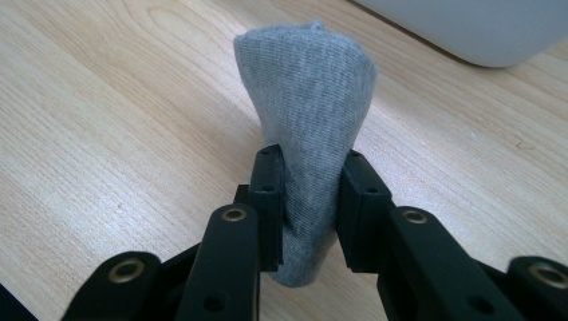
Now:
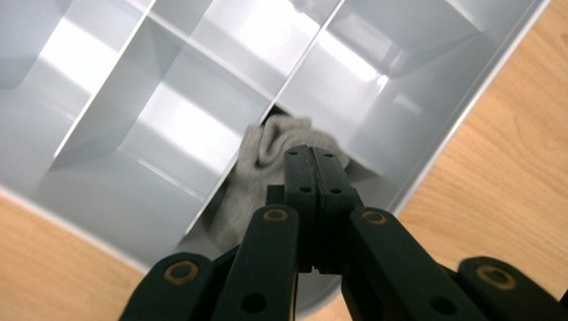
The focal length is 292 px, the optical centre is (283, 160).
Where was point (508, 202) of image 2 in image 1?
out of view
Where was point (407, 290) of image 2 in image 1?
on the gripper
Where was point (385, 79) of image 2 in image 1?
out of view
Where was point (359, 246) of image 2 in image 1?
on the gripper
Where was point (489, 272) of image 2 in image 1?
on the gripper
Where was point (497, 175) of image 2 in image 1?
out of view
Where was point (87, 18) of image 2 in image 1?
out of view
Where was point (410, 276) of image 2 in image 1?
on the gripper
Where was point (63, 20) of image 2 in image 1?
out of view
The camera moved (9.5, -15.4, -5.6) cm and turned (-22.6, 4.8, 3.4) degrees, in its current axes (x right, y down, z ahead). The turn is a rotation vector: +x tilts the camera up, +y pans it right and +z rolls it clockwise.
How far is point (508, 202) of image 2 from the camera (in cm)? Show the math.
Match in image 1: out of view, so can't triangulate
Estimated depth: about 20.4 cm
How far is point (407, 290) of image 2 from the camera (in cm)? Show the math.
Match in image 1: it moves with the camera, so can't triangulate
Estimated depth: about 4.9 cm
